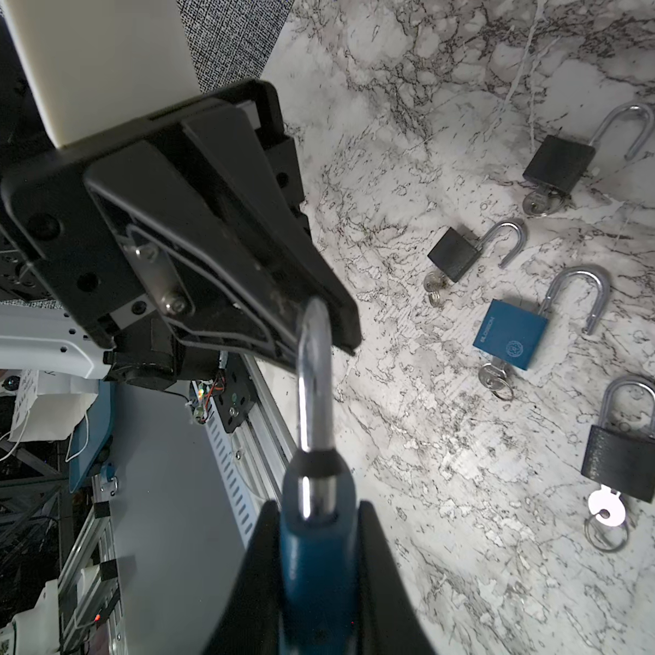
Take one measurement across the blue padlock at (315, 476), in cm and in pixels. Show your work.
True span ≈ 1.3 cm
Opposite edges: (284, 476), (352, 477)
Apparent span = √((352 − 284)² + (477 − 476)²) = 68 px
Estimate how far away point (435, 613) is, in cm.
26.4
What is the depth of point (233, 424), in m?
0.460
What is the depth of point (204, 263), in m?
0.093
